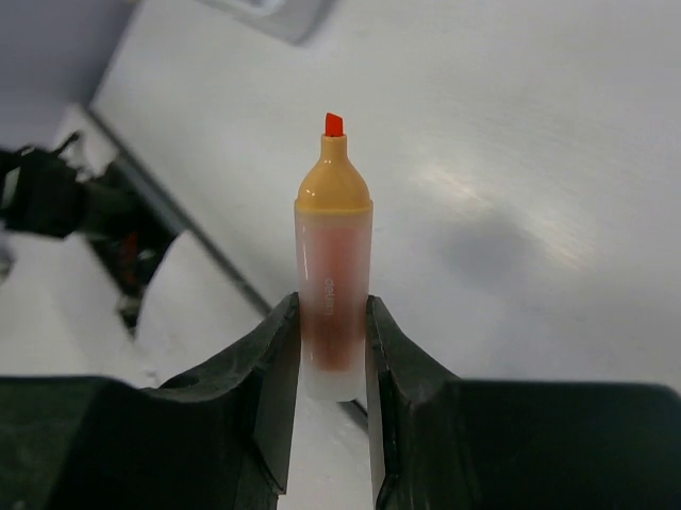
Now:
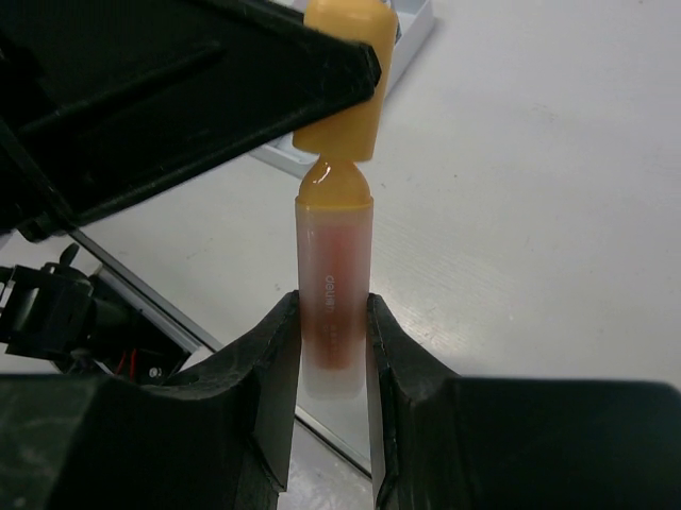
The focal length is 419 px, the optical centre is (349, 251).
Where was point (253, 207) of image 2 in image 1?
[229, 87]
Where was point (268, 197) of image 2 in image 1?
[242, 72]
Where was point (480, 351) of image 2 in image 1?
[436, 242]
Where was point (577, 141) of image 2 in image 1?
out of view
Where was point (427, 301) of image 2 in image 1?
[385, 182]
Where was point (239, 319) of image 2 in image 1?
[212, 208]
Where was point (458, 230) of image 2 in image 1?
[431, 89]
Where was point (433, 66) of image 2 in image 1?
out of view
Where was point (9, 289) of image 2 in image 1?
out of view
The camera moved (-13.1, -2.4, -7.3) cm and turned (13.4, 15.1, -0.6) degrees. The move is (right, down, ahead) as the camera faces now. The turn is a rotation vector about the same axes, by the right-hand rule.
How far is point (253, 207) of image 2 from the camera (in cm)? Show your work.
Same point in image 1: (229, 87)
Lens distortion: small
Corrected for the turn = (229, 87) rotated by (-13.4, -15.1, 0.6) degrees = (110, 179)
Parallax in x = 110 − 253 = -143 px
Pixels from centre = 110 − 349 = -239 px
Depth = (focal length × move right − pixels from centre × move ahead) / parallax = (419 × (-13.1) − (-239) × (-7.3)) / (-143) = (-5488.9 − 1744.7) / (-143) = -7233.6 / (-143) = 50.6 cm
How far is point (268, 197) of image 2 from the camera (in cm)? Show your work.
Same point in image 1: (242, 72)
Lens distortion: small
Corrected for the turn = (242, 72) rotated by (-13.4, -15.1, 0.6) degrees = (127, 165)
Parallax in x = 127 − 268 = -141 px
Pixels from centre = 127 − 349 = -222 px
Depth = (focal length × move right − pixels from centre × move ahead) / parallax = (419 × (-13.1) − (-222) × (-7.3)) / (-141) = (-5488.9 − 1620.6) / (-141) = -7109.5 / (-141) = 50.4 cm
